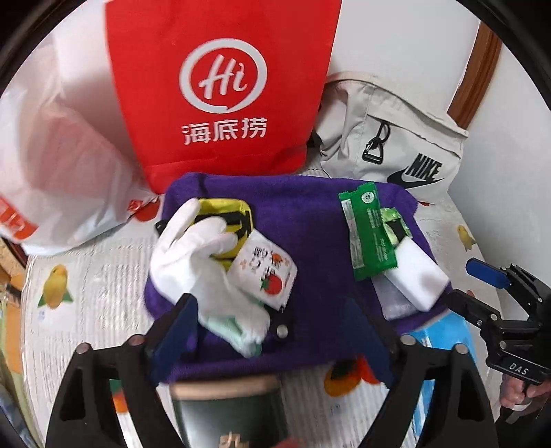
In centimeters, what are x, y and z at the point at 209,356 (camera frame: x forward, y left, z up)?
(16.5, 5.7, -10.6)

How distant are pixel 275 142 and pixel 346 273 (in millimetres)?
181

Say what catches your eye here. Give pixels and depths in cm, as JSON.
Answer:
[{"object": "purple towel", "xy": [303, 214], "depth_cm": 27.3}, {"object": "glove", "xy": [193, 262], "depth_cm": 14.0}]

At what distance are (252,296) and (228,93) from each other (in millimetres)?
200

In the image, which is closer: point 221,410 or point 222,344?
point 221,410

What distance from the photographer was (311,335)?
193 mm

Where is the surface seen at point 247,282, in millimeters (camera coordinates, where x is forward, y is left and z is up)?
(185, 22, -39)

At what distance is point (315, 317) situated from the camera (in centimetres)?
20.4

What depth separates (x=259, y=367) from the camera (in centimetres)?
14.1

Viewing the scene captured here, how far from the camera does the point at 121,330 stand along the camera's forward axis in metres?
0.17

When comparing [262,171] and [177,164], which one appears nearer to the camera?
[177,164]

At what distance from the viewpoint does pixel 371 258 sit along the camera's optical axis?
0.23 metres

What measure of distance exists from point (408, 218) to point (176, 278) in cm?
30.7

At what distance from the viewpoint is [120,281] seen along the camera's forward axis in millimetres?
196

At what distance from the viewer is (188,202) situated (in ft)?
0.61

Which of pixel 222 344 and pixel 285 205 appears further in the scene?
pixel 285 205

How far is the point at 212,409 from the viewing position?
102 mm

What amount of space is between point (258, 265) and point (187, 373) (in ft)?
0.39
